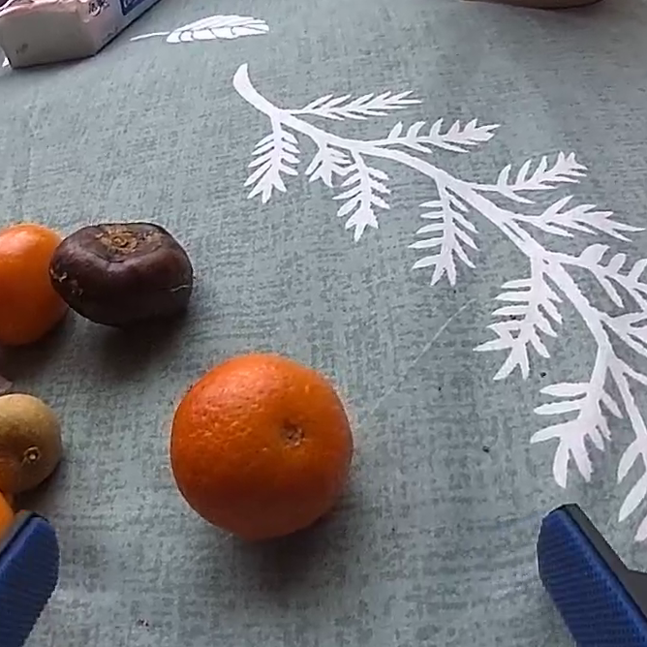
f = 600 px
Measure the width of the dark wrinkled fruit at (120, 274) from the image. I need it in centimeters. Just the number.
4
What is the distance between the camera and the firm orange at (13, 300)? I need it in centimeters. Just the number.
17
